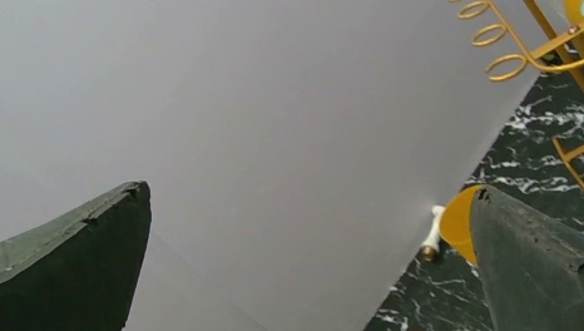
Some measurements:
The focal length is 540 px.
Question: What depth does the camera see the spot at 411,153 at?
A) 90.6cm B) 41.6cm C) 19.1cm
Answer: A)

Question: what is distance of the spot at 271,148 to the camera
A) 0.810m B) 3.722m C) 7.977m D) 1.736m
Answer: A)

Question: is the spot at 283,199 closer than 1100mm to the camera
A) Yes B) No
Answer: A)

